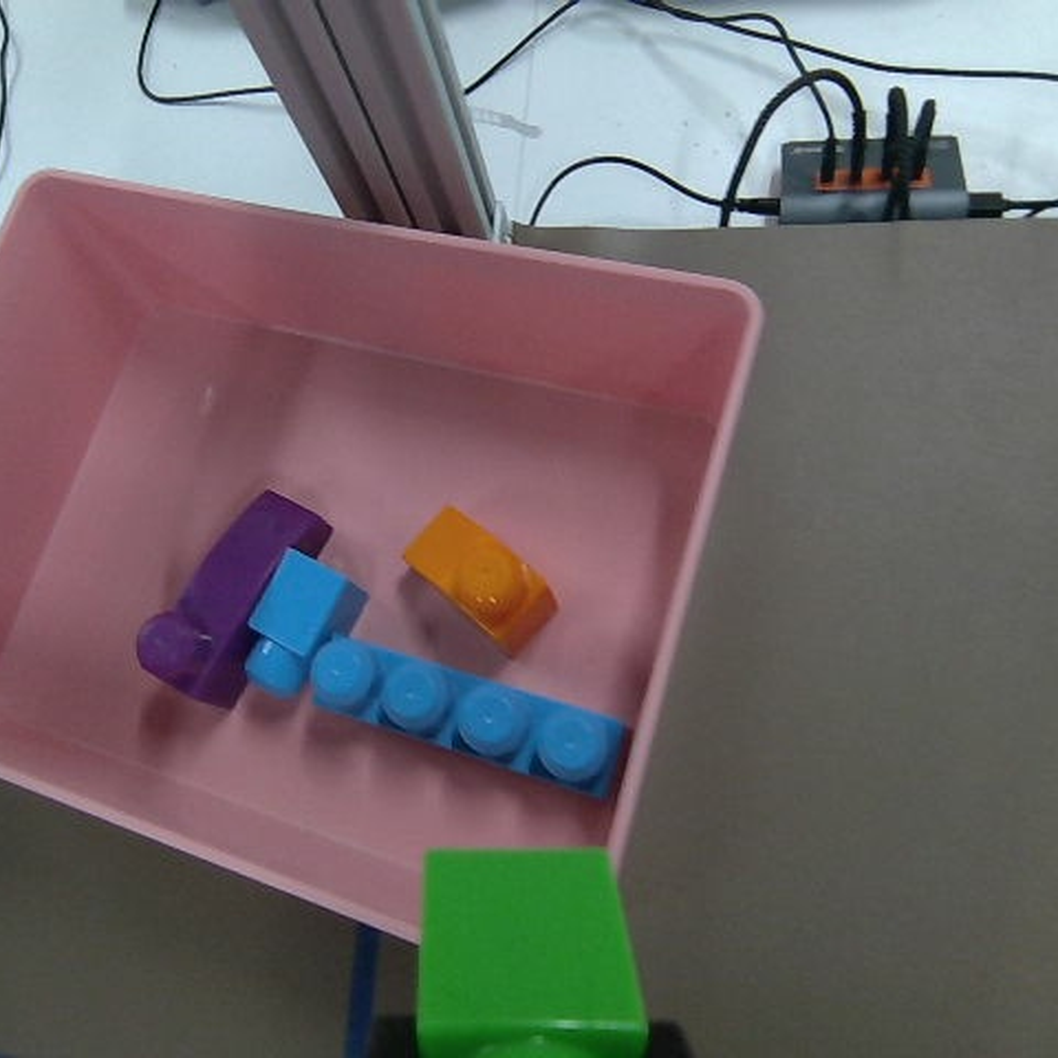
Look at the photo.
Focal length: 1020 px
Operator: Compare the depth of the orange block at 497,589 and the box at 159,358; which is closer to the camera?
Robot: The orange block.
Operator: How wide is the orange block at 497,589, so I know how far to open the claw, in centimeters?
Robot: About 2.9 cm.
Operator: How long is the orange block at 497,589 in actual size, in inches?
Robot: About 2.5 in.
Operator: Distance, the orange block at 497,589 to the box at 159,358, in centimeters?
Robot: About 24.3 cm.
